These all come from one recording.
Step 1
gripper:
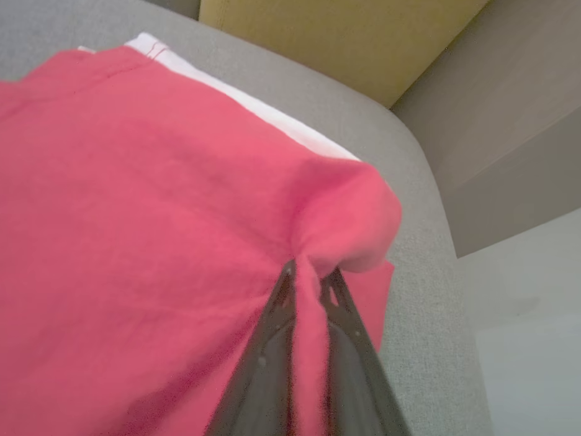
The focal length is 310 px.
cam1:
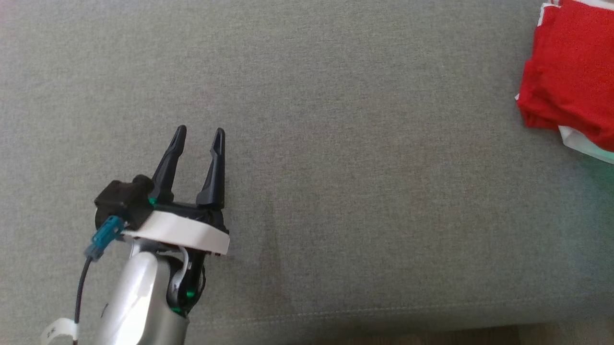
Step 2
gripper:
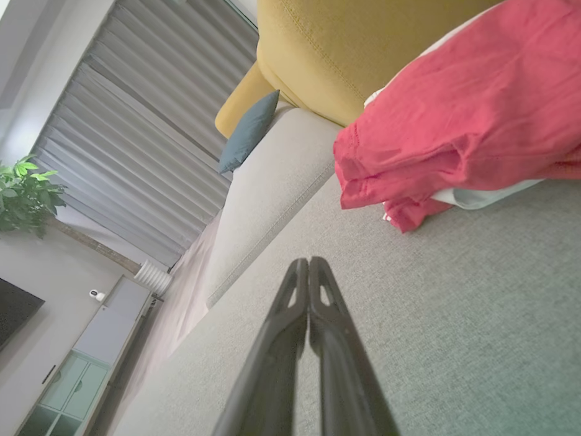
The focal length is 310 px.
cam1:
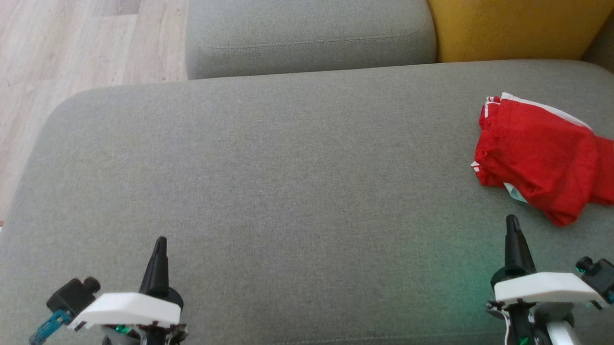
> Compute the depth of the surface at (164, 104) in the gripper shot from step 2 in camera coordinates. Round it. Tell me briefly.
It's 365 centimeters away.
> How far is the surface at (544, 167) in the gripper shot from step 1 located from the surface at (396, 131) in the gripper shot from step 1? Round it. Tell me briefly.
Looks like 18 centimeters.
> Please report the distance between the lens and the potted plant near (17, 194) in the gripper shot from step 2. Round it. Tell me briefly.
Estimated at 294 centimeters.
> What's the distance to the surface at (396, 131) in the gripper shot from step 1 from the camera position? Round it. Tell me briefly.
Somewhere near 40 centimeters.
